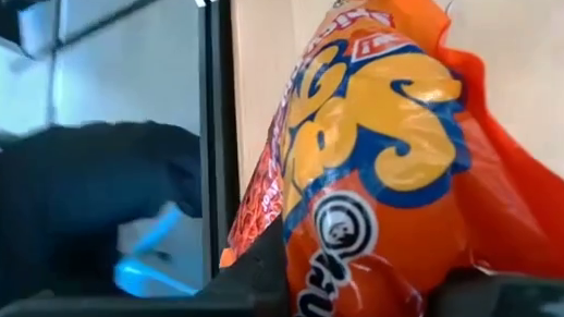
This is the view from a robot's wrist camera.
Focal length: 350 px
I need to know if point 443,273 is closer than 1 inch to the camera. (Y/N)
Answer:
N
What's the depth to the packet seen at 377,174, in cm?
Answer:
Close to 5.9 centimetres.
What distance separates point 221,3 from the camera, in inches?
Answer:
8.6 inches from the camera.
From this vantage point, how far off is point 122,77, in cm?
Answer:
155.5 centimetres or so.
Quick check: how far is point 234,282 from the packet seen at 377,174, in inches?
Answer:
About 1.2 inches apart.
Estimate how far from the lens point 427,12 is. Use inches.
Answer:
Close to 3.5 inches.
